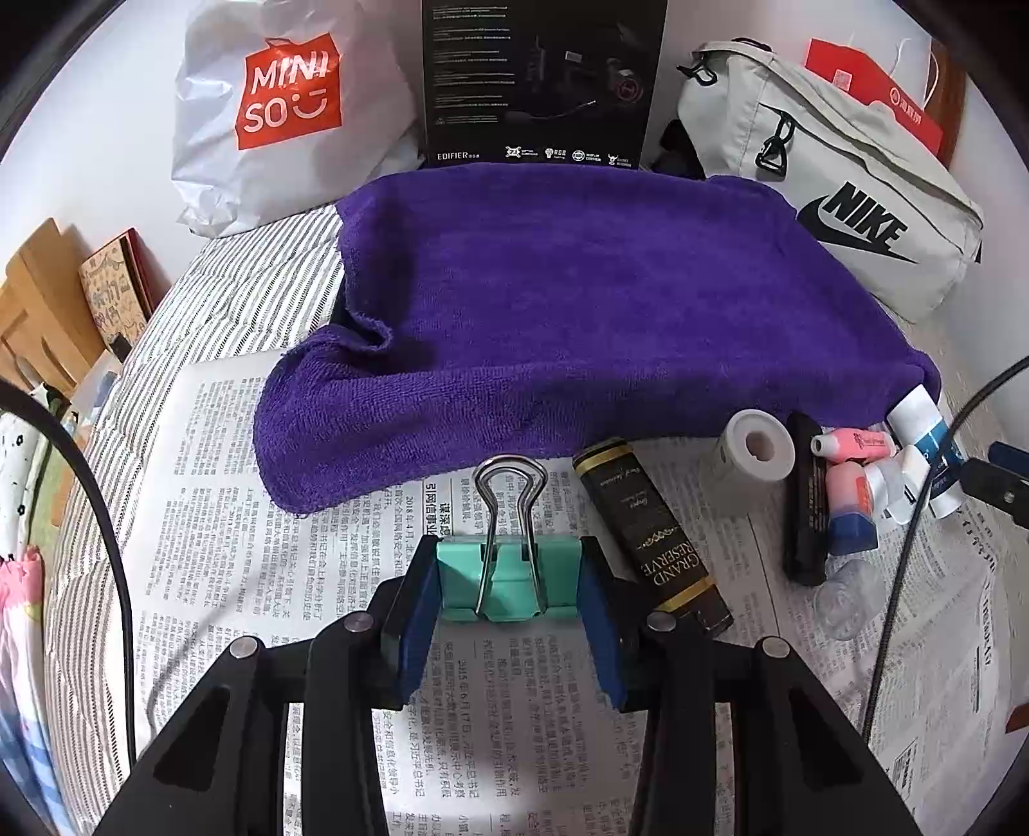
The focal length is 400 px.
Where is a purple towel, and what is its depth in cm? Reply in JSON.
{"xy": [516, 308], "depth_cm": 18.3}
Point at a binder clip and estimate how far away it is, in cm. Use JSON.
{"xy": [494, 579], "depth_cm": 10.8}
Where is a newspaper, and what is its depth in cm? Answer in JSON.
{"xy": [509, 741], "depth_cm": 9.1}
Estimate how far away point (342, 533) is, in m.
0.128
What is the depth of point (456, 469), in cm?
14.1
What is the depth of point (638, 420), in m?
0.135
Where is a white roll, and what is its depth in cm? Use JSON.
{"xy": [752, 456], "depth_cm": 11.3}
